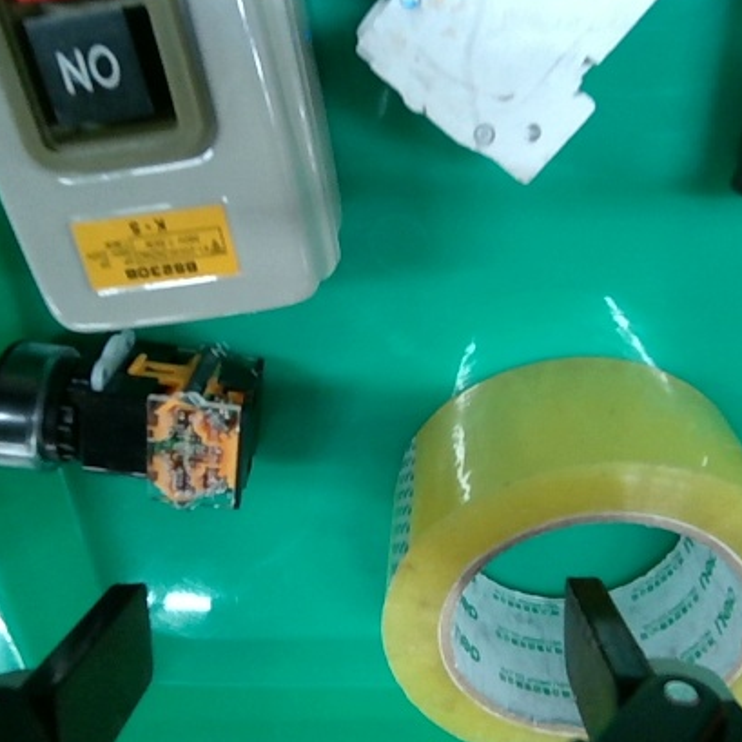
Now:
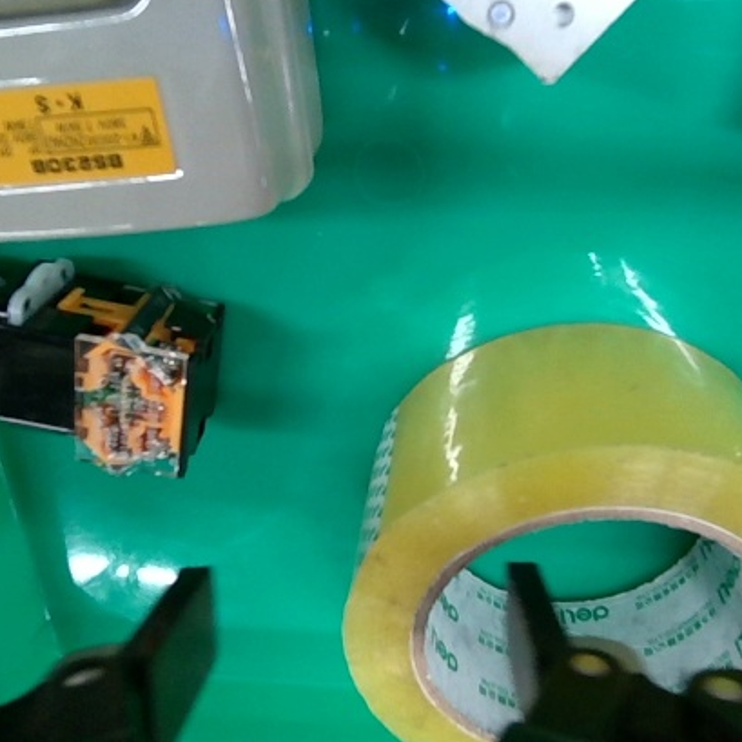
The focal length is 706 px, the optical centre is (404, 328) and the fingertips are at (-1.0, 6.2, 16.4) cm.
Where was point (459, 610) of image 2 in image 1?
[478, 609]
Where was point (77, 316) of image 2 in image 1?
[144, 379]
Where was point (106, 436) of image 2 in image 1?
[172, 477]
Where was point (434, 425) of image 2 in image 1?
[448, 452]
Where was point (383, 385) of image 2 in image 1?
[402, 418]
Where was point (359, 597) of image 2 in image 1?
[394, 601]
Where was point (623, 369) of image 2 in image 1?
[604, 395]
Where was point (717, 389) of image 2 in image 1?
[684, 407]
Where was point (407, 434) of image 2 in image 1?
[425, 460]
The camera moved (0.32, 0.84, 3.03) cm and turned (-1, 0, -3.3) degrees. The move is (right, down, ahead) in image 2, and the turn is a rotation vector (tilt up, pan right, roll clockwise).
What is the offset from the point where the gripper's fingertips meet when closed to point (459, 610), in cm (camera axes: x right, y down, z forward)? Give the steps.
In image 1: (478, 609)
Lens distortion: small, but the shift is too small to rely on once the turn is undone
Estimated depth ≈ 19.0 cm
Right of the camera = (x − centre x) × depth ÷ focal length = (459 − 404) × 19.0 ÷ 706 = 1.5 cm
Down from the camera = (y − centre y) × depth ÷ focal length = (610 − 328) × 19.0 ÷ 706 = 7.6 cm
Offset = (right, down, depth) − fingertips = (1.5, 7.6, 19.0) − (-1.0, 6.2, 16.4) = (2.5, 1.4, 2.6) cm
Is that point where the fingertips would close? no
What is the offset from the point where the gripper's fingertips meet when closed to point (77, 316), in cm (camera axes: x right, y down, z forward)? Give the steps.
In image 1: (144, 379)
Lens distortion: small
With the camera's turn undone = (144, 379) rotated by (1, 0, 3.3) degrees = (142, 352)
Disparity in x = 142 − 77 = 65 px
Pixels from centre = 142 − 404 = -262 px
Depth = (focal length × move right − pixels from centre × move ahead) ÷ disparity = (706 × 0.32 − (-262) × 3.03) ÷ 65 = (225.92 − (-793.86)) ÷ 65 = 1019.78 ÷ 65 = 15.7 cm
Right of the camera = (x − centre x) × depth ÷ focal length = (77 − 404) × 15.7 ÷ 706 = -7.3 cm
Down from the camera = (y − centre y) × depth ÷ focal length = (316 − 328) × 15.7 ÷ 706 = -0.3 cm
Offset = (right, down, depth) − fingertips = (-7.3, -0.3, 15.7) − (-1.0, 6.2, 16.4) = (-6.3, -6.5, -0.7) cm
Is that point where the fingertips would close? no
